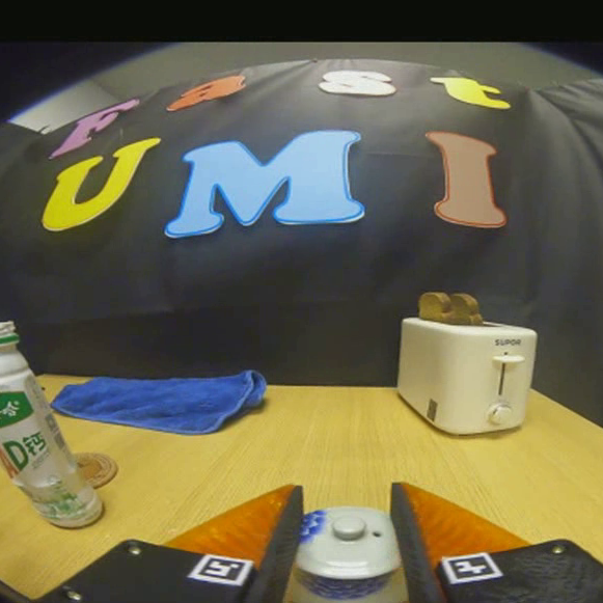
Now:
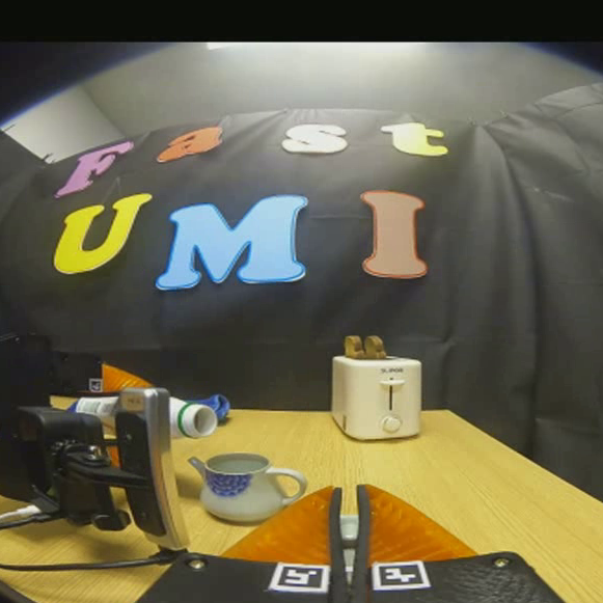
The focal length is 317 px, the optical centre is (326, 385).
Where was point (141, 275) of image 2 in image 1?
[146, 223]
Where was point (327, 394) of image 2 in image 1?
[392, 367]
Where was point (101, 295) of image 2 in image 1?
[97, 251]
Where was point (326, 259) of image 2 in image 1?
[387, 200]
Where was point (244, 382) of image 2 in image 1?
[282, 351]
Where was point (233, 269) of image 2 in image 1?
[266, 209]
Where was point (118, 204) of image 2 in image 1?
[120, 152]
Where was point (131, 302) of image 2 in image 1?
[134, 256]
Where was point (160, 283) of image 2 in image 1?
[170, 231]
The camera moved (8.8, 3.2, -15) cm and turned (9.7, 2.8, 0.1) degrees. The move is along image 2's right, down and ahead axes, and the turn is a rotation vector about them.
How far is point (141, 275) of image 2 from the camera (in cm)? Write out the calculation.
In image 1: (146, 223)
Lens distortion: too large to triangulate
Estimated depth ≈ 66.9 cm
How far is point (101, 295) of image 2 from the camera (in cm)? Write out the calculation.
In image 1: (97, 251)
Lens distortion: too large to triangulate
Estimated depth ≈ 67.3 cm
